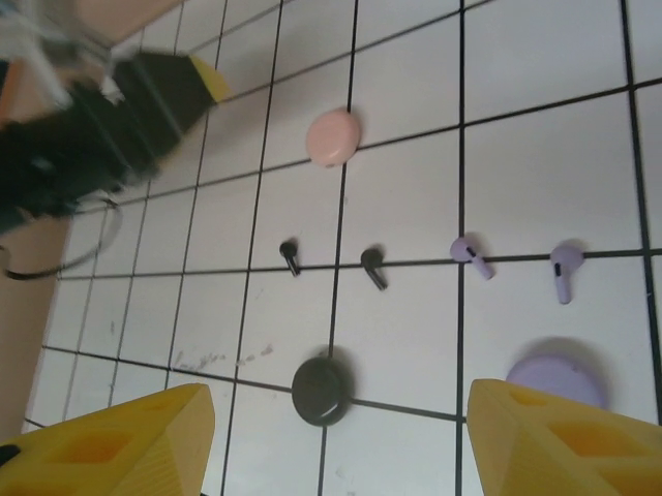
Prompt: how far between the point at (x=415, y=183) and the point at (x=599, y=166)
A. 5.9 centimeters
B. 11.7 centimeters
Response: B

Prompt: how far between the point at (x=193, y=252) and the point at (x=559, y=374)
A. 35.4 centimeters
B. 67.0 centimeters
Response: A

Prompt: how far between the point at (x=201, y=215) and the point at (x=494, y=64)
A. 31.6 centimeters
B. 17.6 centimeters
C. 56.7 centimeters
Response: A

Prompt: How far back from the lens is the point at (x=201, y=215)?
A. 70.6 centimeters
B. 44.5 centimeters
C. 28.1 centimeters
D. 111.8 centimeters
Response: B

